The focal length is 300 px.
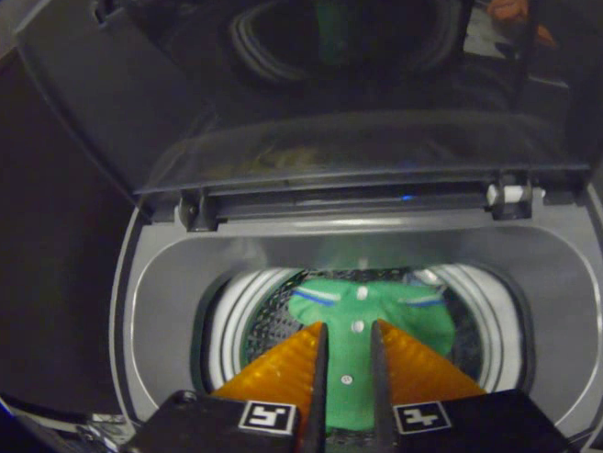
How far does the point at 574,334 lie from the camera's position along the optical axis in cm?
11.1

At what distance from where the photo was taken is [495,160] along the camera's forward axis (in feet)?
0.469

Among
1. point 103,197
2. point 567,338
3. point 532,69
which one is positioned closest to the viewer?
point 532,69

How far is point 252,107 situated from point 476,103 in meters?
0.114

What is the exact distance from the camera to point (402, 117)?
5.20 inches

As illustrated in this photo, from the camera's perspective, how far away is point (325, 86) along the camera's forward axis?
12.4cm

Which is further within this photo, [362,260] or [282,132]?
[362,260]

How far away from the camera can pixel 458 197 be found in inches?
6.60

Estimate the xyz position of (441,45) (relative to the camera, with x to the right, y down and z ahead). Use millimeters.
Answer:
(55, -88, 92)

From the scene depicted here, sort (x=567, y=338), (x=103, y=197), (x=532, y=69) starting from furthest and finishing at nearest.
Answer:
(x=103, y=197)
(x=567, y=338)
(x=532, y=69)

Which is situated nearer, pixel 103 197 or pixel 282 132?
pixel 282 132

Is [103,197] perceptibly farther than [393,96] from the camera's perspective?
Yes

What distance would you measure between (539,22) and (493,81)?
46mm

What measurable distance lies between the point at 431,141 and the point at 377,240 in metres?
0.076

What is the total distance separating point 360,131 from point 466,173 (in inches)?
2.91

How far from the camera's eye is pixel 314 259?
0.214m

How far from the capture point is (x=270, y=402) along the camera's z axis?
0.074m

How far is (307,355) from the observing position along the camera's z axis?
0.387 feet

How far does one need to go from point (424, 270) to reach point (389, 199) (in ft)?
0.237

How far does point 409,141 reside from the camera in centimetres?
14.5

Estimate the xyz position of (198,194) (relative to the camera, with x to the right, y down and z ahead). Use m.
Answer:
(-0.078, -0.026, 0.213)

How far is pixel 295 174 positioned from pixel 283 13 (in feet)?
0.363

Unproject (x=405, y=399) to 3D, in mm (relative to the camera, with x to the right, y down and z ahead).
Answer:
(30, 65, 75)
